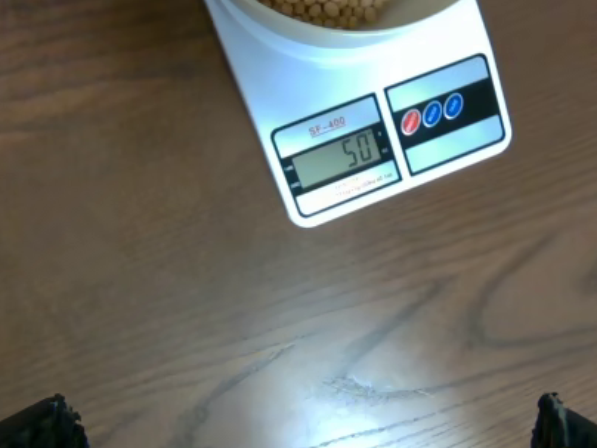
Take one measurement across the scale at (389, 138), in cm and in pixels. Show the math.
True size ≈ 15.0 cm
Opposite edges: (250, 115), (483, 25)
Size in the image = sqrt((483 - 250)^2 + (115 - 25)^2) = 250 px
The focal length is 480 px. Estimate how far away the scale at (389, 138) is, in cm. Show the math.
Distance from the camera = focal length * true size / size in the image = 480 * 15.0 / 250 = 28.8 cm
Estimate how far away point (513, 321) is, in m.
0.33
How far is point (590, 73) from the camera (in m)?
0.32
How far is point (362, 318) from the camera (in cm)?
31.6
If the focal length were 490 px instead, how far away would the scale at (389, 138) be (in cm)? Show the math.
Distance from the camera = focal length * true size / size in the image = 490 * 15.0 / 250 = 29.4 cm
